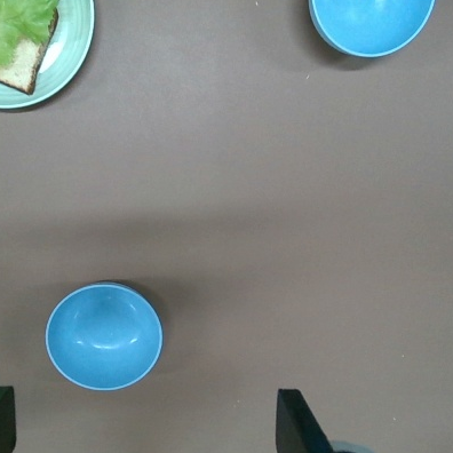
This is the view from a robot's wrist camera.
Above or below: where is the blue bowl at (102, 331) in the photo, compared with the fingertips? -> The blue bowl at (102, 331) appears above the fingertips in the photo.
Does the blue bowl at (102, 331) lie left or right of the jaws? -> Pretty sure it's left.
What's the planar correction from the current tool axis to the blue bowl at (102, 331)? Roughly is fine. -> Move 8 centimeters to the left and 10 centimeters down.
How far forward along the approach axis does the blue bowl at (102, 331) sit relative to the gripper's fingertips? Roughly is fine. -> Around 39 centimeters to go.
